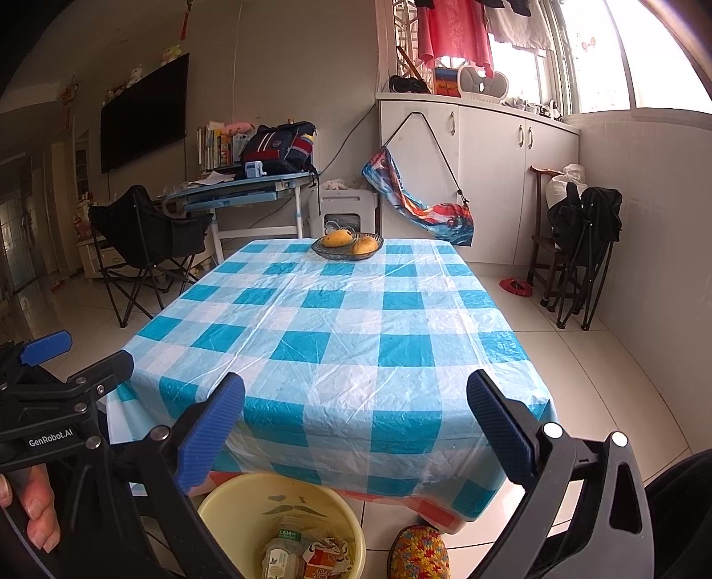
quick check: point (158, 415) or point (323, 132) closer to cam? Tell me briefly.
Answer: Point (158, 415) is nearer the lens.
Is the separation between point (458, 517) and the camera under 10 cm? Write 1 for yes and 0 for no.
Answer: 0
Give the depth of point (258, 473) relative to the camera. Tell me briefly.
Answer: Point (258, 473) sits about 28.2 cm away.
Which of point (343, 146) and point (152, 245) is the camera farther from? Tell me briefly.
Answer: That would be point (343, 146).
Where along the depth axis is point (310, 294), counting from the camera? Tell me briefly.
Answer: Estimated at 38.5 cm.
how far point (458, 517) from point (258, 473)
Tell me briefly.
Answer: Around 26.4 cm, point to point.
